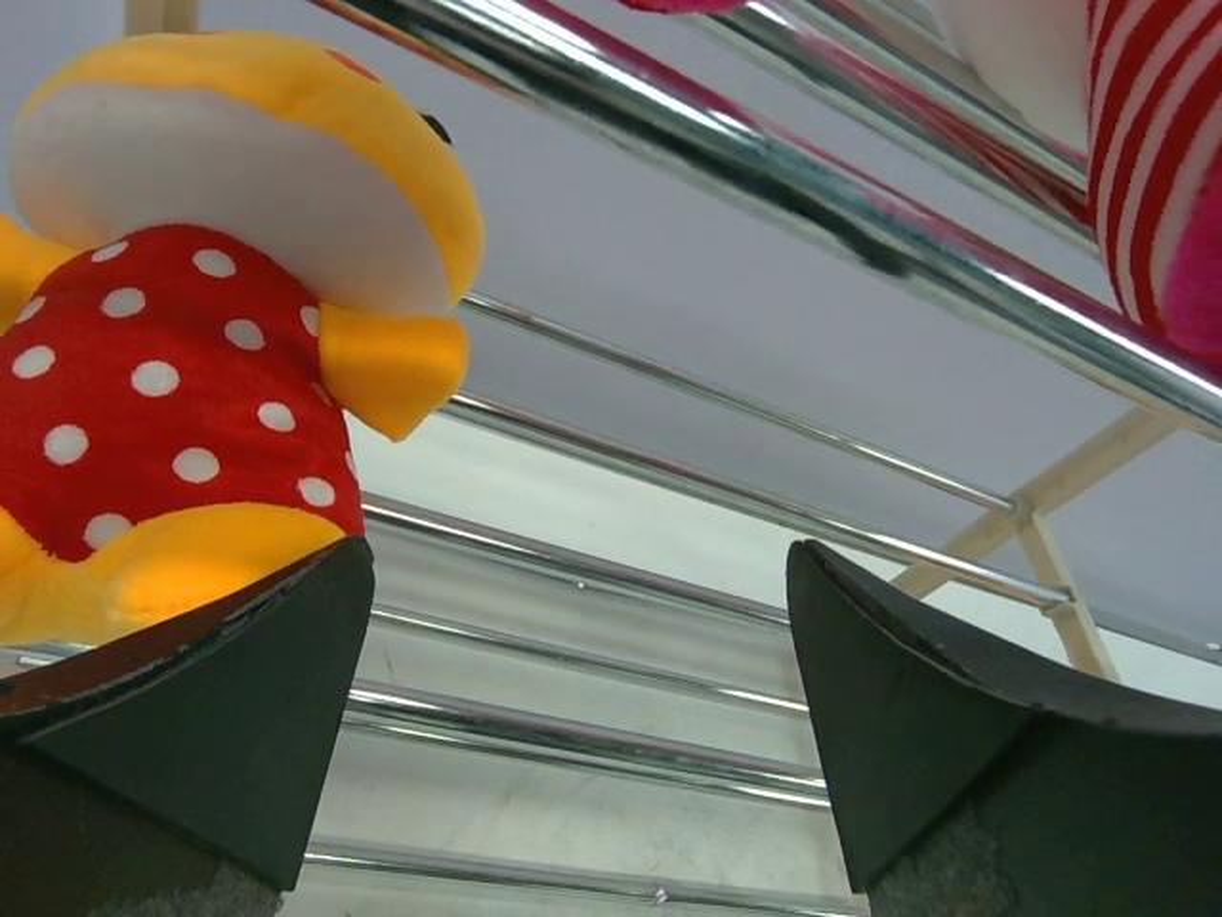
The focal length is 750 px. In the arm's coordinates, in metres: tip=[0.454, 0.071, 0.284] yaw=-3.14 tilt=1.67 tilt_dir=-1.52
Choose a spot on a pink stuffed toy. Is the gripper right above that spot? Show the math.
Pink stuffed toy: at (1117, 77)
Spot straight below the gripper: (323, 900)
Gap right in the image ≈ 0.040 m
Gap up in the image ≈ 0.030 m
Image right, in the arm's axes = (cos(yaw), sin(yaw)) = (cos(-3.14), sin(-3.14)) = (-1.000, -0.002)
Image up, in the arm's axes = (-sin(yaw), cos(yaw)) = (0.002, -1.000)
Move = gap right × image right + gap up × image up = 0.040 × (-1.000, -0.002) + 0.030 × (0.002, -1.000) = (-0.040, -0.030) m
New position = tip + move = (0.454, 0.071) + (-0.040, -0.030) = (0.414, 0.041) m
Length of the move = √((-0.040)² + (-0.030)²) = 0.050 m
Lined up (within 0.02 m)? 0.050 ≥ 0.02, so no
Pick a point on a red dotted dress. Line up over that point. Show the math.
Red dotted dress: at (163, 390)
Spot straight below the gripper: (323, 900)
Gap right in the image ≈ -0.086 m
Gap up in the image ≈ 0.021 m
Image right, in the arm's axes = (cos(yaw), sin(yaw)) = (cos(-3.14), sin(-3.14)) = (-1.000, -0.002)
Image up, in the arm's axes = (-sin(yaw), cos(yaw)) = (0.002, -1.000)
Move = gap right × image right + gap up × image up = -0.086 × (-1.000, -0.002) + 0.021 × (0.002, -1.000) = (0.086, -0.021) m
New position = tip + move = (0.454, 0.071) + (0.086, -0.021) = (0.540, 0.050) m
Length of the move = √(0.086² + (-0.021)²) = 0.089 m
Lined up to begin with (within 0.02 m)? 0.089 ≥ 0.02, so no
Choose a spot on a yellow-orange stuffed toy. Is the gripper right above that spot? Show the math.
Yellow-orange stuffed toy: at (249, 258)
Spot straight below the gripper: (323, 900)
Gap right in the image ≈ -0.084 m
Gap up in the image ≈ 0.059 m
Image right, in the arm's axes = (cos(yaw), sin(yaw)) = (cos(-3.14), sin(-3.14)) = (-1.000, -0.002)
Image up, in the arm's axes = (-sin(yaw), cos(yaw)) = (0.002, -1.000)
Move = gap right × image right + gap up × image up = -0.084 × (-1.000, -0.002) + 0.059 × (0.002, -1.000) = (0.084, -0.059) m
New position = tip + move = (0.454, 0.071) + (0.084, -0.059) = (0.538, 0.012) m
Length of the move = √(0.084² + (-0.059)²) = 0.103 m
Lined up (within 0.02 m)? 0.103 ≥ 0.02, so no
